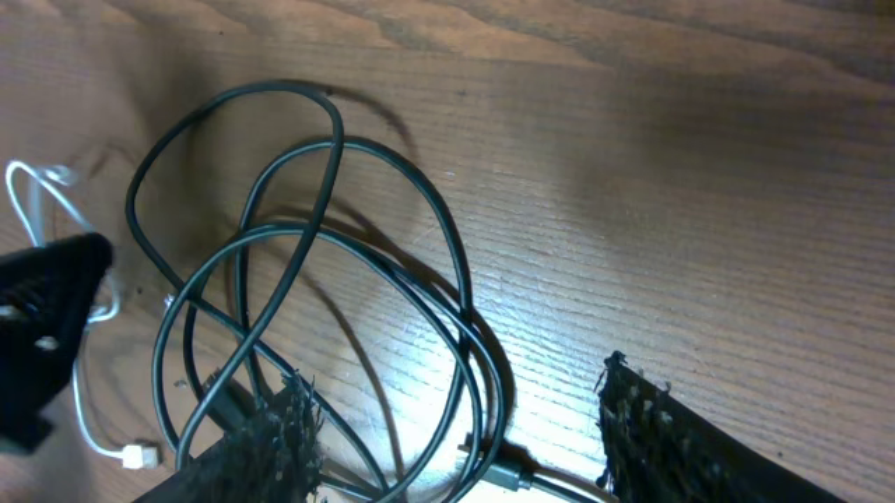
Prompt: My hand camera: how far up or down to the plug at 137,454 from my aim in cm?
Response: 17.0 cm down.

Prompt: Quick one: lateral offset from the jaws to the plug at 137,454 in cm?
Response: 19.8 cm to the left.

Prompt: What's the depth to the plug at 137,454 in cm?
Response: ~29.0 cm.

